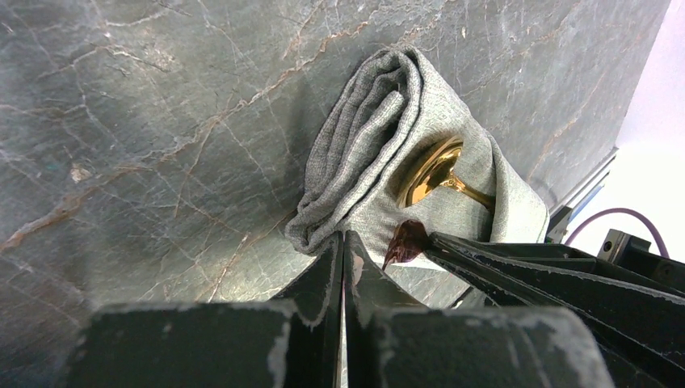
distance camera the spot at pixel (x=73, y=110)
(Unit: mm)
82
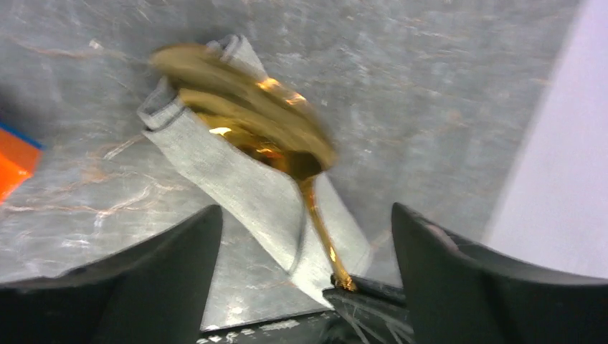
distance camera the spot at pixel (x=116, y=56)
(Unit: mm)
181
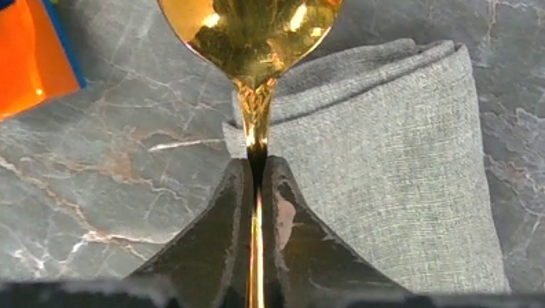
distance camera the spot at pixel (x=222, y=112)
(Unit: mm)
217
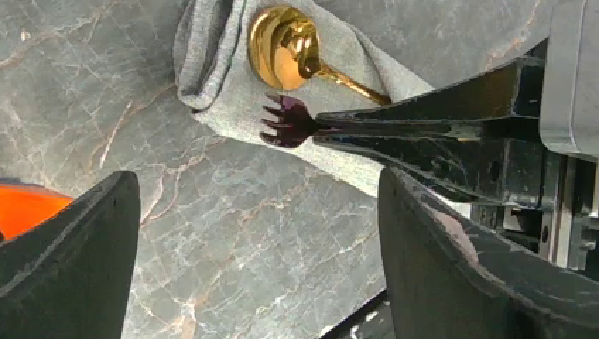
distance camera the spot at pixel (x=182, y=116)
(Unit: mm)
300
